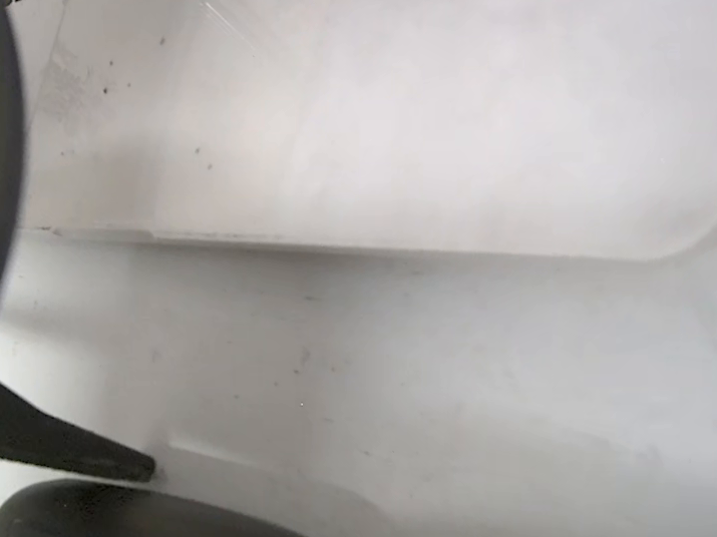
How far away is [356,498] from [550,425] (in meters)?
0.04

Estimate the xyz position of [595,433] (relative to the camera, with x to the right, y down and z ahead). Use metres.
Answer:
(0.035, 0.024, 0.105)

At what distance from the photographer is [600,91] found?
0.11 meters

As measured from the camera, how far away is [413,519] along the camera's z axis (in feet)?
0.38

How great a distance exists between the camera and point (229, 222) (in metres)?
0.15

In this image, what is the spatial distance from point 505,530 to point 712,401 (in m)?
0.03

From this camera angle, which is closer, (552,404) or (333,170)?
(552,404)

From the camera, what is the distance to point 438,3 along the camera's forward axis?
5.37 inches

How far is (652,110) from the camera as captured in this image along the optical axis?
0.11 metres

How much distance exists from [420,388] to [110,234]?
108 millimetres

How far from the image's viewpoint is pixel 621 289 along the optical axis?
0.358ft

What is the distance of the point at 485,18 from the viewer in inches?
5.08

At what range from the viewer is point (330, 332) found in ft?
0.46

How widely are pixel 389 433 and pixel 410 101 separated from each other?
58 millimetres

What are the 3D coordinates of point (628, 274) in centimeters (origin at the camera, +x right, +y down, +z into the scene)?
(4.0, 0.1, 10.9)

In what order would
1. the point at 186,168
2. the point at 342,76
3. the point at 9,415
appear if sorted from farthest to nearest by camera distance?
the point at 186,168 > the point at 342,76 > the point at 9,415

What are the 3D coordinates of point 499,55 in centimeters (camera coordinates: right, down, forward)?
(2.3, -3.3, 12.5)

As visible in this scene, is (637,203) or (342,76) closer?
(637,203)

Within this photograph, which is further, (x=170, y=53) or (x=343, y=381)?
(x=170, y=53)

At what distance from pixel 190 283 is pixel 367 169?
0.06m

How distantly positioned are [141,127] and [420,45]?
9.0 centimetres

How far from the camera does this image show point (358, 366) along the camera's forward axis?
0.434 ft

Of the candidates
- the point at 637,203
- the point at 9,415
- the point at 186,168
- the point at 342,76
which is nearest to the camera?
the point at 637,203
